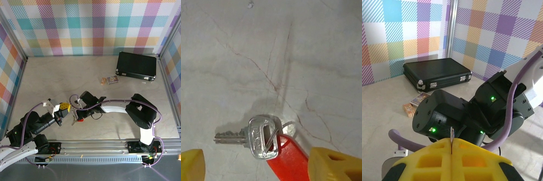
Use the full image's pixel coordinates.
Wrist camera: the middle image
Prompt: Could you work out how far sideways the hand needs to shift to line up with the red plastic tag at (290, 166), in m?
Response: right 0.020 m

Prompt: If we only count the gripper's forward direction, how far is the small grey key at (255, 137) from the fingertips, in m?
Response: 0.034 m

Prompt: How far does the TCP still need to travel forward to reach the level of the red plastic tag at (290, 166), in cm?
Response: 1.7 cm

